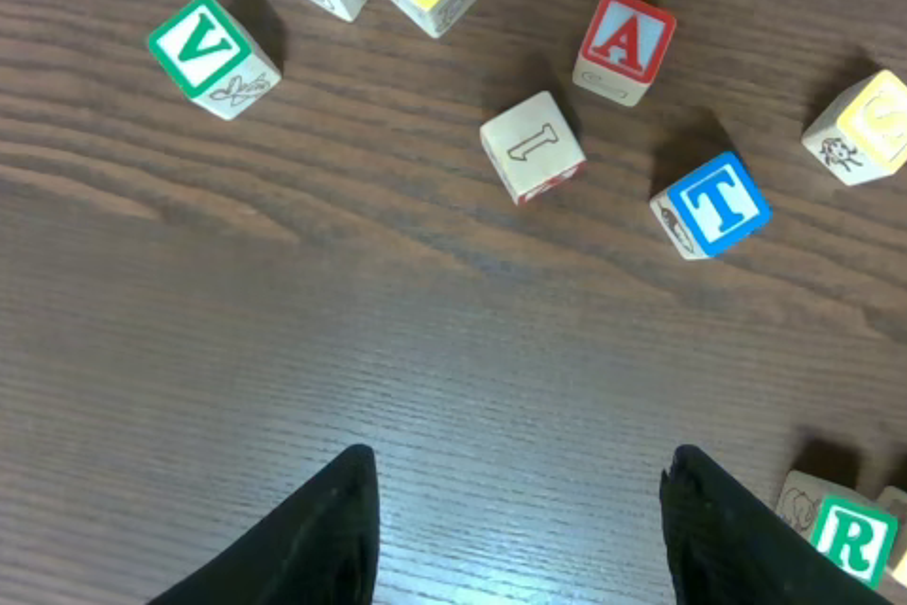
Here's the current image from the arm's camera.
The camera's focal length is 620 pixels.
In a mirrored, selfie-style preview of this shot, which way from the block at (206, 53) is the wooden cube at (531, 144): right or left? left
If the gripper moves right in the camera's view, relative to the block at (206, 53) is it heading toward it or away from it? away from it
